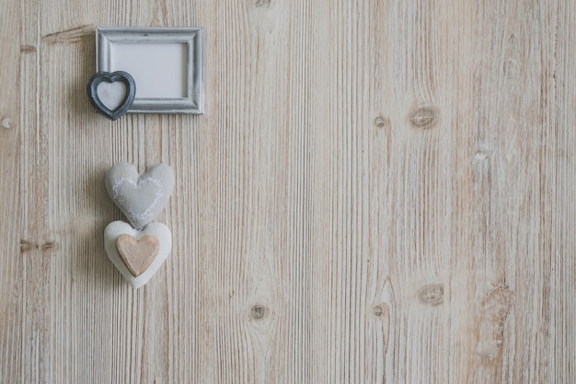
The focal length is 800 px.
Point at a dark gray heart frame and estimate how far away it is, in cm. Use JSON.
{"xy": [111, 79], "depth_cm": 104.8}
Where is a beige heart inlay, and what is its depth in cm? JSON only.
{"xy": [137, 251], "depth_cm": 103.5}
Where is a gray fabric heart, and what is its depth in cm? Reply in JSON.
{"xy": [140, 191], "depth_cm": 104.6}
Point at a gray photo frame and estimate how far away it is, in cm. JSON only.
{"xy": [156, 65], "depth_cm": 106.7}
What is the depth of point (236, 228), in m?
1.081
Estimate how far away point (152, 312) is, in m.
1.080
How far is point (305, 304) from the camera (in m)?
1.082
